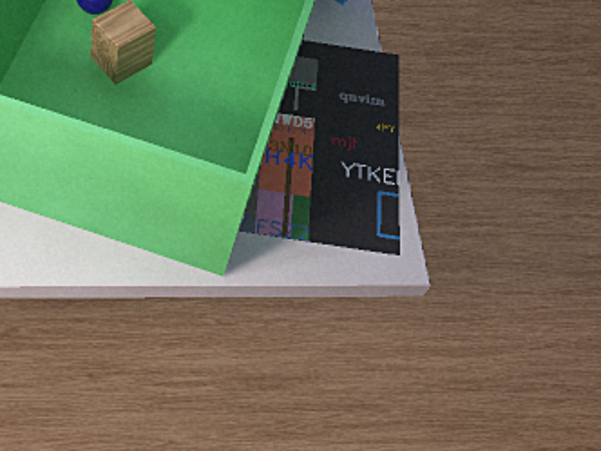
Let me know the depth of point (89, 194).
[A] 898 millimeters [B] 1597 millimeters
A
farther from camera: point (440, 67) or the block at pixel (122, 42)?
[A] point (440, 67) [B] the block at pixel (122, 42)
A
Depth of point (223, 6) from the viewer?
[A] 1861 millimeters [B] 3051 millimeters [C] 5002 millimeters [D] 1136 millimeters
D
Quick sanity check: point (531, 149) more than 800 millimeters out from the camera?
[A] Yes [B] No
A
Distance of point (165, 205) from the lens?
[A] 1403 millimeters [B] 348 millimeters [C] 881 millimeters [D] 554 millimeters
C
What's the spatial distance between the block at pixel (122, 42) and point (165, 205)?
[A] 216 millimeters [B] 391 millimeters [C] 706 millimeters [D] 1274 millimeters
A
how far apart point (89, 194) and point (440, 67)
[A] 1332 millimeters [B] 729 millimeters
A
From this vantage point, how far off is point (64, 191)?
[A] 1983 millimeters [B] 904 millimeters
B
